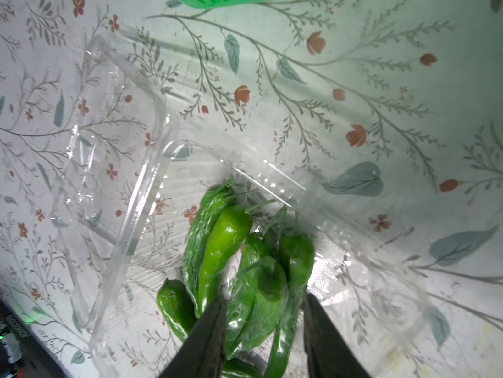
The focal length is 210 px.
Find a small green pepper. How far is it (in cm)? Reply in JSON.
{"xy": [219, 197], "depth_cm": 14.1}
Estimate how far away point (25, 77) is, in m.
0.220
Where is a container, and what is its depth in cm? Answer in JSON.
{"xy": [373, 298], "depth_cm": 13.2}
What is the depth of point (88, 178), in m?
0.207
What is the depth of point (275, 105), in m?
0.137
